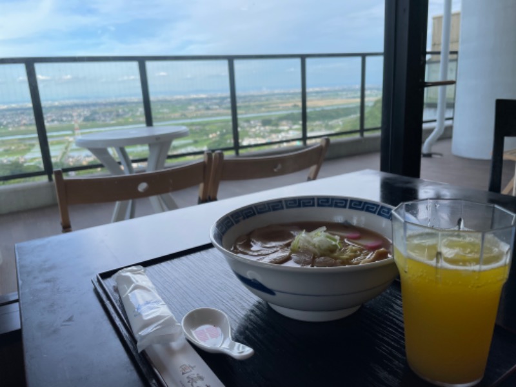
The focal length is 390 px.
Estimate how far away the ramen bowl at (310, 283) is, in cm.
40.6
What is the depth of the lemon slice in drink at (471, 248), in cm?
33.4
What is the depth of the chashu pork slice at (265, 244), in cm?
54.2
